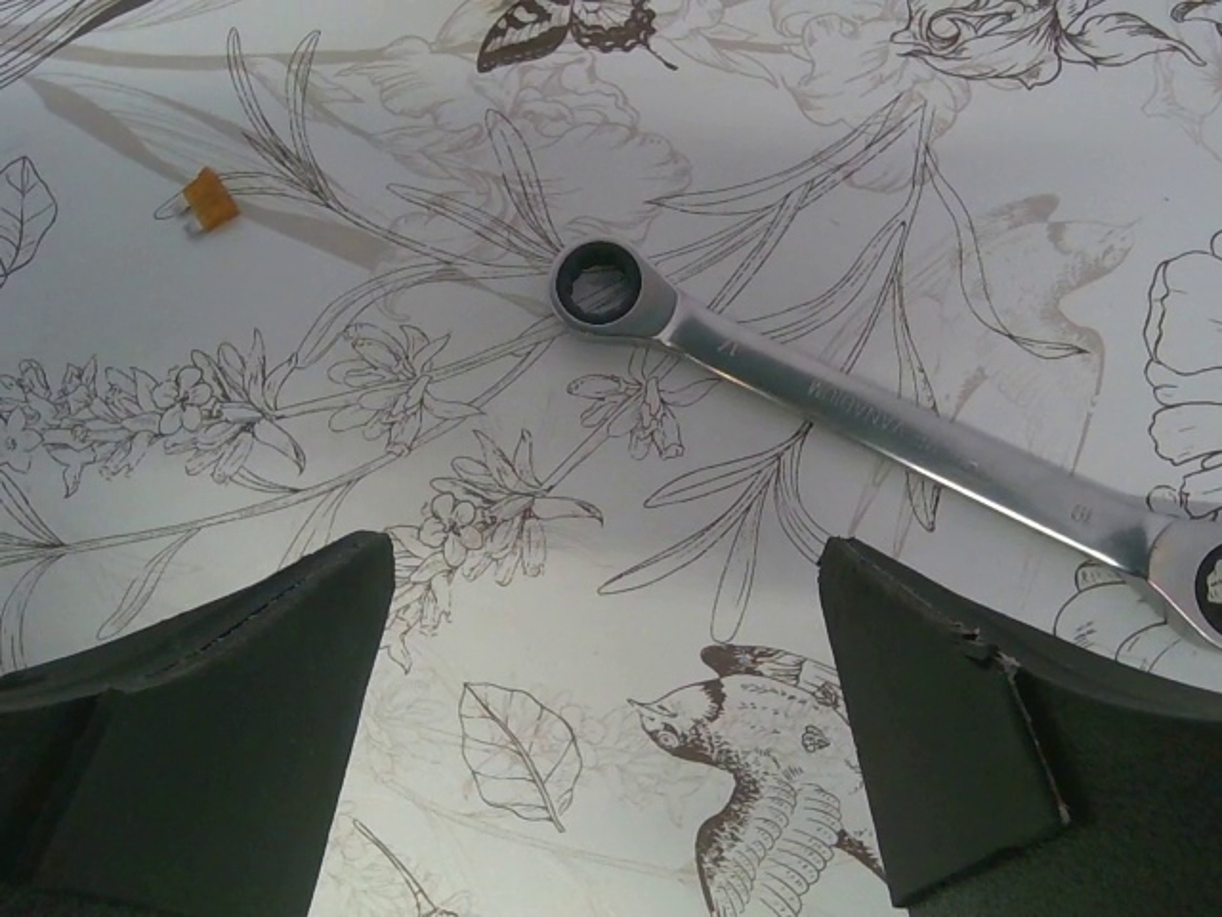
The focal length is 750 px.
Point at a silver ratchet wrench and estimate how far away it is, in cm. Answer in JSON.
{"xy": [1165, 554], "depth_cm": 20.4}
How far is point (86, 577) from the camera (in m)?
0.241
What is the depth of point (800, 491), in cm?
22.5
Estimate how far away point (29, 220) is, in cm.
25.9
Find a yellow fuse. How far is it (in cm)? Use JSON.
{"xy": [210, 205], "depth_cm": 25.1}
